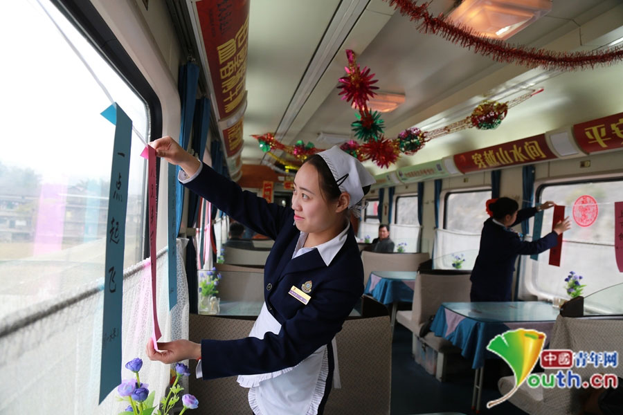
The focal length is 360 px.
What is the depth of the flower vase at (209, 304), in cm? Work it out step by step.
Endpoints: (198, 305), (219, 305)
Actual size ≈ 17.3 cm
Size in pixels = 219 - 198 = 21 px
Distance = focal length · actual size / size in pixels = 360 · 17.3 / 21 = 296.6 cm
